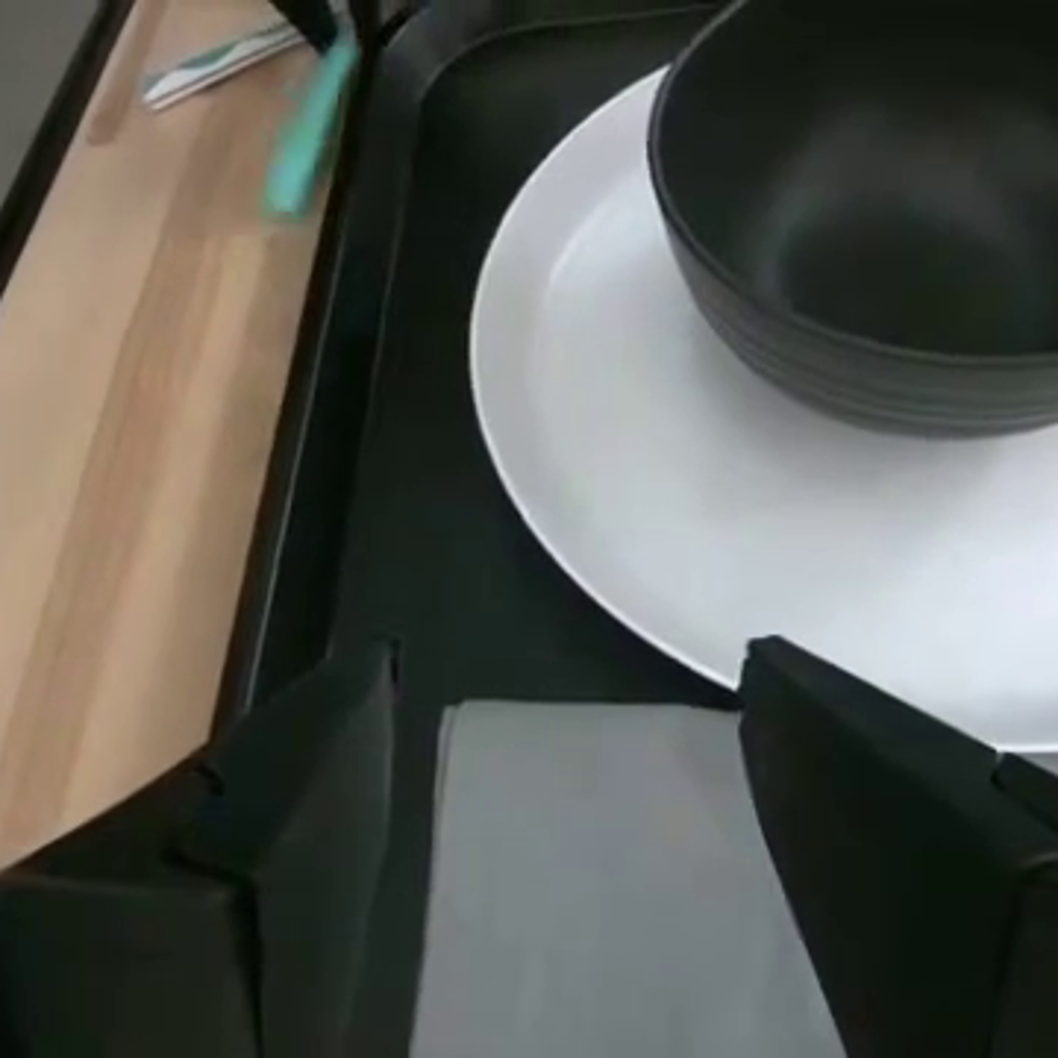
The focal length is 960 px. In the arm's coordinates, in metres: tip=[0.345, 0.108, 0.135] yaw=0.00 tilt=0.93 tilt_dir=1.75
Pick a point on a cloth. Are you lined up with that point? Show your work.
Cloth: pixel (592, 886)
Where the gripper would land, going straight down: (677, 894)
Gap right in the image ≈ -0.020 m
Gap up in the image ≈ 0.002 m
Image right, in the arm's axes = (cos(yaw), sin(yaw)) = (cos(0.00), sin(0.00)) = (1.000, 0.000)
Image up, in the arm's axes = (-sin(yaw), cos(yaw)) = (0.000, 1.000)
Move = gap right × image right + gap up × image up = -0.020 × (1.000, 0.000) + 0.002 × (0.000, 1.000) = (-0.020, 0.002) m
Goal = tip + move = (0.345, 0.108) + (-0.020, 0.002) = (0.325, 0.110) m
Distance to move = √((-0.020)² + 0.002²) = 0.02010 m
Lined up (within 0.02 m)? 0.02010 ≥ 0.02, so no
